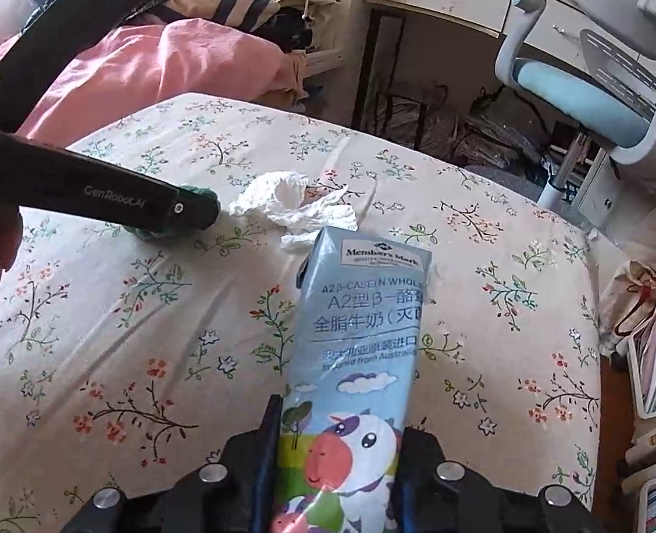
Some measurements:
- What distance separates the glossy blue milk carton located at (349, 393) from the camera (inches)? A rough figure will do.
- I'd say 4 in.
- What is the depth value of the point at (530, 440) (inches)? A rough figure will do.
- The point at (530, 440) sits about 5 in away.
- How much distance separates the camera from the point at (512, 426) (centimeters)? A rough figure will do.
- The depth is 14 cm.
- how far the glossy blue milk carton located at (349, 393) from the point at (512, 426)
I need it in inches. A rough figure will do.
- The distance is about 4 in.
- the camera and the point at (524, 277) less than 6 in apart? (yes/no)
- No.
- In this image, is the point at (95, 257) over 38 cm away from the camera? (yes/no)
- No.
